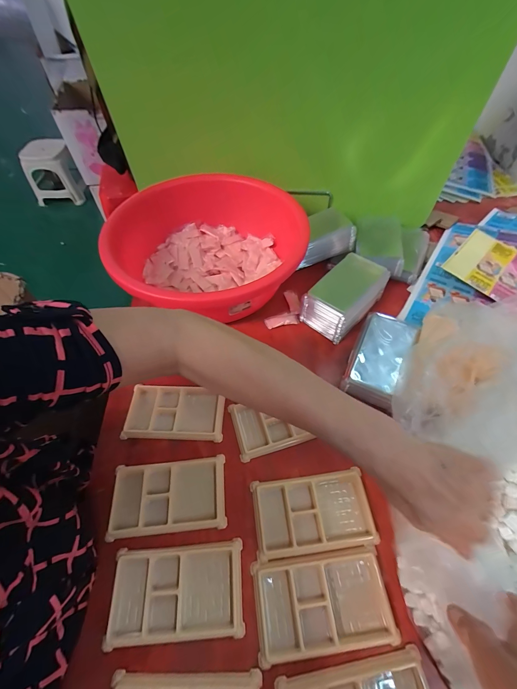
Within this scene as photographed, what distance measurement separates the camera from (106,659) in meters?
0.278

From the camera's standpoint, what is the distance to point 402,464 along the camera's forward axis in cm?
24.1

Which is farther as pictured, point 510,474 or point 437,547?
point 510,474

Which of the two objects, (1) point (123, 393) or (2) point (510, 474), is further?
(1) point (123, 393)

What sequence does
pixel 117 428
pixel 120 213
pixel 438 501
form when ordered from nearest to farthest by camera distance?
pixel 438 501 < pixel 117 428 < pixel 120 213

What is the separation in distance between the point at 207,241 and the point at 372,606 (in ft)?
1.956

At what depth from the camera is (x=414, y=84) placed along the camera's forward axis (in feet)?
1.321

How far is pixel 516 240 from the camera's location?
0.551 meters

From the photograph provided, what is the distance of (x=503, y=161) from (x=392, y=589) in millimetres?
978

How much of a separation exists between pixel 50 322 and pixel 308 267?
18.10 inches

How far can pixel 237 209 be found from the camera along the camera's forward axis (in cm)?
56.9

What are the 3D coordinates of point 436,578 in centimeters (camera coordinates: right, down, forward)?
(17.3, 22.8, 27.9)

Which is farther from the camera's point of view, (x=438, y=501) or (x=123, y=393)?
(x=123, y=393)

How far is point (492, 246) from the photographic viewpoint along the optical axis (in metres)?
0.532

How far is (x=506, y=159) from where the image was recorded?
730 mm

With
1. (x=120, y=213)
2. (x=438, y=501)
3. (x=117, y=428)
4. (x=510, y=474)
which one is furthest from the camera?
(x=120, y=213)

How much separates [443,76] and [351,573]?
0.647 meters

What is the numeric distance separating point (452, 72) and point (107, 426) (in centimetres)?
68.6

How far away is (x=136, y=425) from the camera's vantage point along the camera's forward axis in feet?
1.322

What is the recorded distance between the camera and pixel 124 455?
0.386 m

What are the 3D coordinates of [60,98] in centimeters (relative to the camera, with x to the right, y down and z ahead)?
(-108.9, -135.5, 158.2)

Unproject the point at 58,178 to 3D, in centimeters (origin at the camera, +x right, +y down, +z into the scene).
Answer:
(-138.9, -115.7, 199.8)

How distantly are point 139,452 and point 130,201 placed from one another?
414mm
